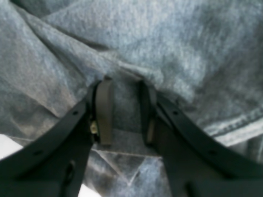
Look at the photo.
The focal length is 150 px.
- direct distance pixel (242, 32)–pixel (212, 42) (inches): 0.6
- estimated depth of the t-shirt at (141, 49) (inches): 4.1
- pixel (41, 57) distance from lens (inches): 4.6
